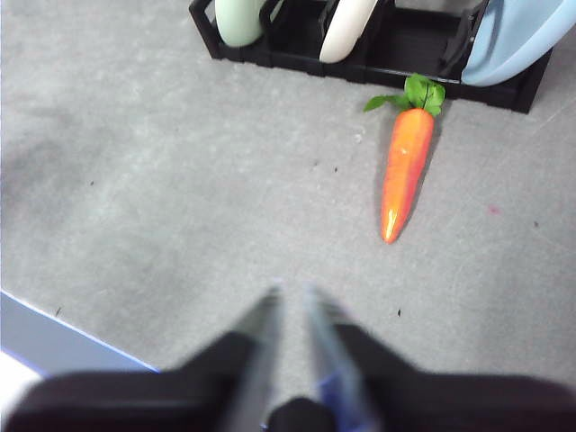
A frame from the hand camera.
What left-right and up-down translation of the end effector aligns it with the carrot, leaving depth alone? right by 5.2 inches, up by 1.2 inches
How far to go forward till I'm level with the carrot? approx. 12.6 inches
